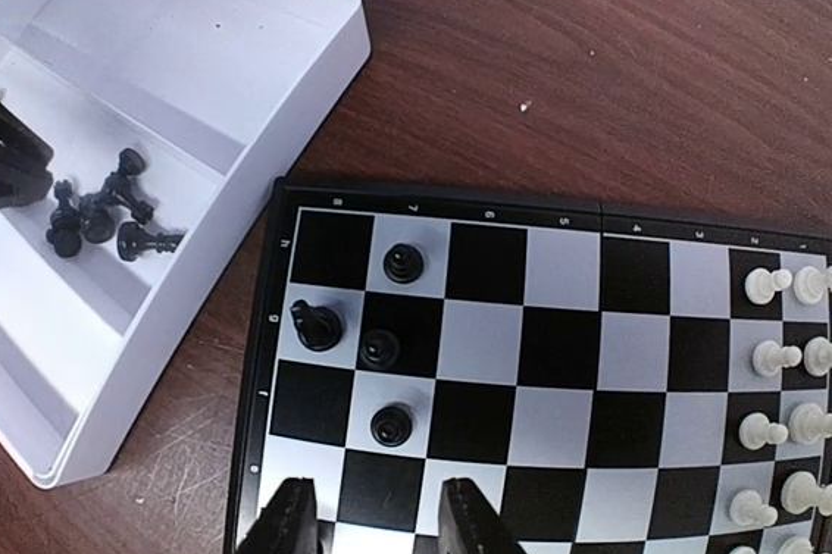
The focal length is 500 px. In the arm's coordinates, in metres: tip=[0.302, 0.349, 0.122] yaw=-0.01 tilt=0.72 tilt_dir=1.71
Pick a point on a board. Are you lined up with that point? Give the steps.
Board: at (575, 376)
Going straight down, the gripper lands at: (409, 449)
Offset right in the picture ≈ 0.066 m
Offset up in the picture ≈ 0.025 m
Picture right, in the arm's axes = (cos(yaw), sin(yaw)) = (cos(-0.01), sin(-0.01)) = (1.000, -0.010)
Picture up, in the arm's axes = (-sin(yaw), cos(yaw)) = (0.010, 1.000)
Move = offset right × picture right + offset up × picture up = 0.066 × (1.000, -0.010) + 0.025 × (0.010, 1.000) = (0.066, 0.024) m
New position = tip + move = (0.302, 0.349) + (0.066, 0.024) = (0.368, 0.373) m
Distance to move = √(0.066² + 0.024²) = 0.070 m
Lined up (within 0.02 m)? 0.070 ≥ 0.02, so no
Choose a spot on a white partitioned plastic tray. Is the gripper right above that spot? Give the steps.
White partitioned plastic tray: at (200, 56)
Going straight down, the gripper lands at: (409, 449)
Offset right in the picture ≈ -0.108 m
Offset up in the picture ≈ 0.199 m
Picture right, in the arm's axes = (cos(yaw), sin(yaw)) = (cos(-0.01), sin(-0.01)) = (1.000, -0.010)
Picture up, in the arm's axes = (-sin(yaw), cos(yaw)) = (0.010, 1.000)
Move = offset right × picture right + offset up × picture up = -0.108 × (1.000, -0.010) + 0.199 × (0.010, 1.000) = (-0.106, 0.200) m
New position = tip + move = (0.302, 0.349) + (-0.106, 0.200) = (0.196, 0.549) m
Distance to move = √((-0.106)² + 0.200²) = 0.226 m
Lined up (within 0.02 m)? 0.226 ≥ 0.02, so no
